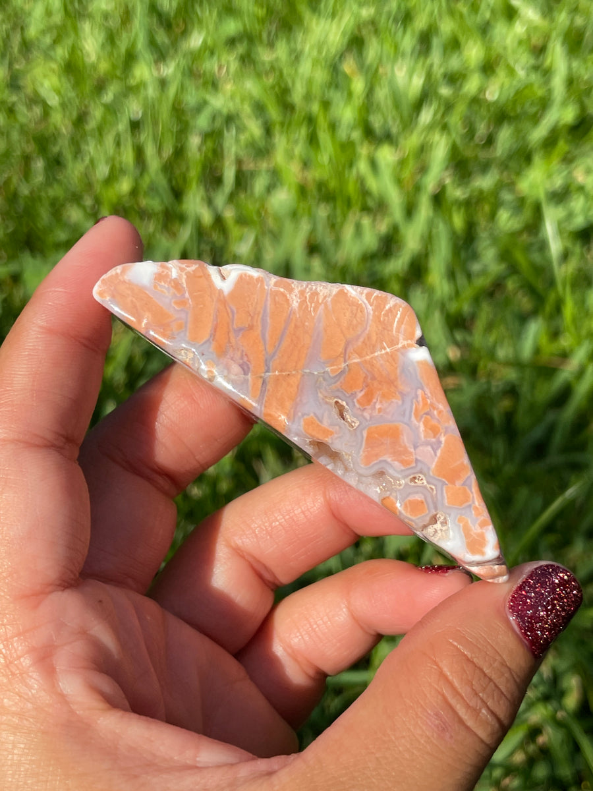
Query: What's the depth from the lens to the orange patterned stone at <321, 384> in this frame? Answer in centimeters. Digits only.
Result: 18
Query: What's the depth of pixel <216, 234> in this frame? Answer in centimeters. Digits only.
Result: 27
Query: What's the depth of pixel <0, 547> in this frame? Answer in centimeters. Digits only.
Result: 16
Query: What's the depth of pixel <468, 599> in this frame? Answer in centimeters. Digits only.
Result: 17
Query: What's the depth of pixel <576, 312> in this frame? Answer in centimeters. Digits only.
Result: 24
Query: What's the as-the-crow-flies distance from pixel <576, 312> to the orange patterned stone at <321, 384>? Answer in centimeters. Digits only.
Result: 8
